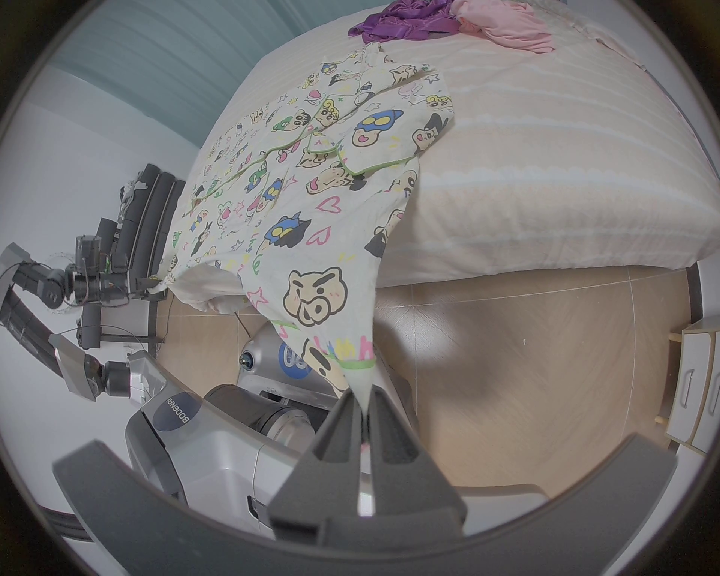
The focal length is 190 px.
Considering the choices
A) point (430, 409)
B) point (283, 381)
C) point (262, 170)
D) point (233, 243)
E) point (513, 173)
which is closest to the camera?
point (513, 173)

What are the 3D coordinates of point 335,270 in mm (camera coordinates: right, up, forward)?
(-14, 10, 109)

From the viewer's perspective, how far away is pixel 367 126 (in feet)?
0.52

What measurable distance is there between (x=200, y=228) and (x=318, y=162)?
0.919 ft

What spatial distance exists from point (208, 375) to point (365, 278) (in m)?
1.27

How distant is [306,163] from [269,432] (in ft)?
1.15

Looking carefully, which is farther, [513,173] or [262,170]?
[262,170]

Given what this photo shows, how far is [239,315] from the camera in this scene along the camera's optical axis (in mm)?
845

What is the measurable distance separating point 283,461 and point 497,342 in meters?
0.56

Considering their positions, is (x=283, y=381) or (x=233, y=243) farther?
(x=283, y=381)

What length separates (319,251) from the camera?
12.5cm

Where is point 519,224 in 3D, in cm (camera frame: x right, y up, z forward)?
(17.0, 6.8, 16.5)

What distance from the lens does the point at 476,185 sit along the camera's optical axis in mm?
155

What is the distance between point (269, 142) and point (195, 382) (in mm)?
1409

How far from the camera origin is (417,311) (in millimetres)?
568

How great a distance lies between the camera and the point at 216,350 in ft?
2.88

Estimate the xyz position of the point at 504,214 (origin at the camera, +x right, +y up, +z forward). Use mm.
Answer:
(146, 74, 160)

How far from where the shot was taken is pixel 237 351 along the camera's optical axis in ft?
2.65

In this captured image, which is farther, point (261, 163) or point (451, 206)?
point (261, 163)

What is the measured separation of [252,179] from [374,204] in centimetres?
23.8

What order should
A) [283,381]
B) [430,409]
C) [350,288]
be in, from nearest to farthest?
[350,288]
[283,381]
[430,409]

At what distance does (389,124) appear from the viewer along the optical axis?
153 mm

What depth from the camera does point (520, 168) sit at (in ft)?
0.45
